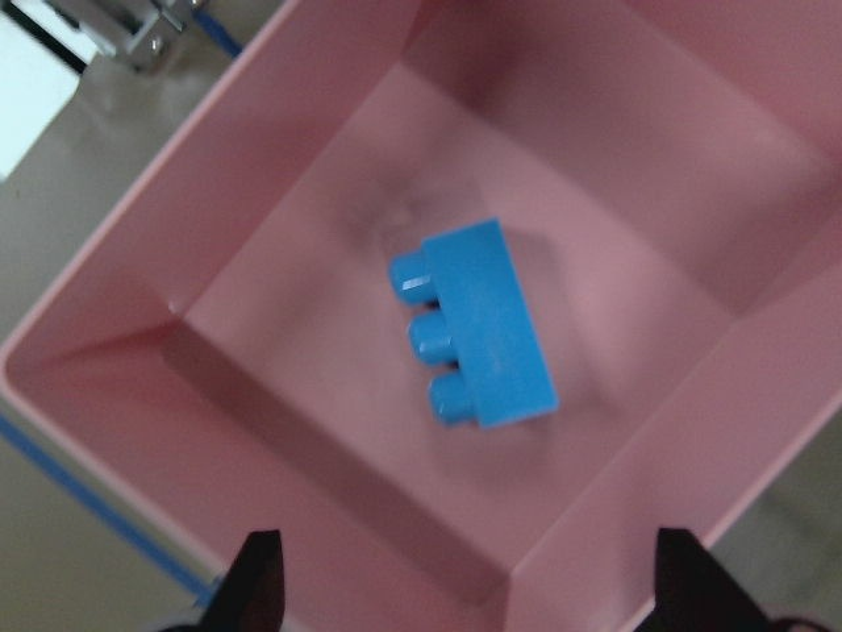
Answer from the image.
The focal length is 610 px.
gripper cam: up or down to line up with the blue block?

up

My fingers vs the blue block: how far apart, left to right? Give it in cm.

right: 1.0cm

